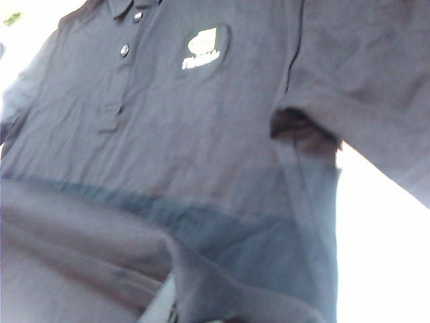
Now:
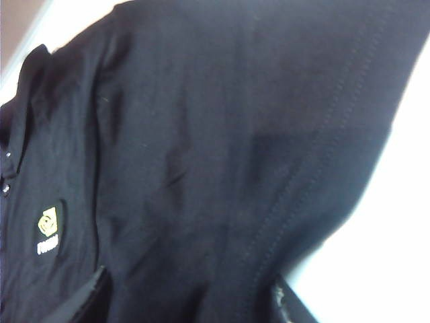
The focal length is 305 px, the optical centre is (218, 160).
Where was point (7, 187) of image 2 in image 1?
[138, 14]
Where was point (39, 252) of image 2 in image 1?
[184, 67]
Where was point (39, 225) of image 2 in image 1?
[189, 44]
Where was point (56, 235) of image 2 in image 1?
[213, 52]
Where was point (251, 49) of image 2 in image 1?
out of view
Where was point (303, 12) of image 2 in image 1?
out of view
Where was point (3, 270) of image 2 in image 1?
[122, 83]
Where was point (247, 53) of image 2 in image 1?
out of view
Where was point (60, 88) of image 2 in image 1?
out of view
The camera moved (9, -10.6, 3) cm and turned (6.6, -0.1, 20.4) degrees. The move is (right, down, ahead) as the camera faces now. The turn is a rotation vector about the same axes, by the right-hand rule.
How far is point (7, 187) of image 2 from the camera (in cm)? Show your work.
Same point in image 1: (138, 14)
Lens distortion: small
With the camera's turn undone = (138, 14) rotated by (-6.6, 0.1, -20.4) degrees = (104, 89)
Disparity in y = 89 − 187 = -98 px
Pixels from centre = 89 − 160 = -71 px
Depth = (focal length × move down − pixels from centre × move ahead) / disparity = (305 × (-10.6) − (-71) × 3) / (-98) = (-3233 − (-213)) / (-98) = -3020 / (-98) = 30.8 cm
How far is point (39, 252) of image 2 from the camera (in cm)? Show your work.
Same point in image 1: (184, 67)
Lens distortion: small
With the camera's turn undone = (184, 67) rotated by (-6.6, 0.1, -20.4) degrees = (162, 121)
Disparity in y = 121 − 252 = -131 px
Pixels from centre = 121 − 160 = -39 px
Depth = (focal length × move down − pixels from centre × move ahead) / disparity = (305 × (-10.6) − (-39) × 3) / (-131) = (-3233 − (-117)) / (-131) = -3116 / (-131) = 23.8 cm
